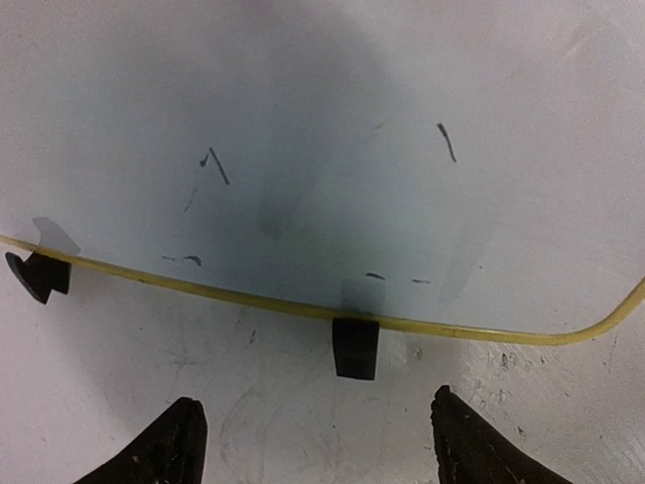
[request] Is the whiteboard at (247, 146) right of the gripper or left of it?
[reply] From what I can see, left.
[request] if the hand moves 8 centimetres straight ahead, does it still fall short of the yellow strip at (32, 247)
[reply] No.
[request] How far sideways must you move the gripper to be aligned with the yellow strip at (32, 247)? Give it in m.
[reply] 0.137 metres left, more or less.
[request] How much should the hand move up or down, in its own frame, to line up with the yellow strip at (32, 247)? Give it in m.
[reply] You'd move 0.029 metres up.
